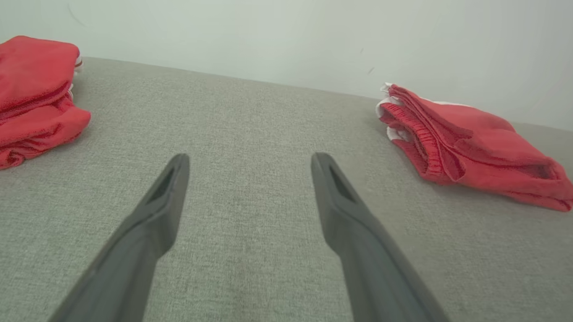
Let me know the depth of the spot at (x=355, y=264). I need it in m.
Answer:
Looks like 0.074 m.
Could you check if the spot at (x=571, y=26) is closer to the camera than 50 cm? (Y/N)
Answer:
N.
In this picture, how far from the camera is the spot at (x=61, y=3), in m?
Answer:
0.477 m, roughly.
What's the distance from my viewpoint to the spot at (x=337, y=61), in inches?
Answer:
Its depth is about 23.9 in.
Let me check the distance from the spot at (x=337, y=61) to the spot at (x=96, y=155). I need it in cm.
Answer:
approx 49.7 cm
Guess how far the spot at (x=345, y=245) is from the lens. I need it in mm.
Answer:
The camera is 79 mm from the spot at (x=345, y=245).
